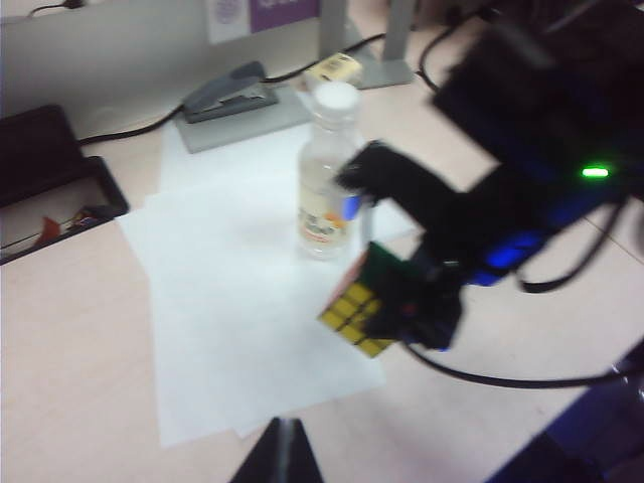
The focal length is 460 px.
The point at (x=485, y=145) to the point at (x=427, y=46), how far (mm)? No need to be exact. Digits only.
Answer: 648
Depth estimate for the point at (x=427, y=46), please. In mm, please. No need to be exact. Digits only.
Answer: 806
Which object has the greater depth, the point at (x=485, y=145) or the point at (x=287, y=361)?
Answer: point at (x=287, y=361)
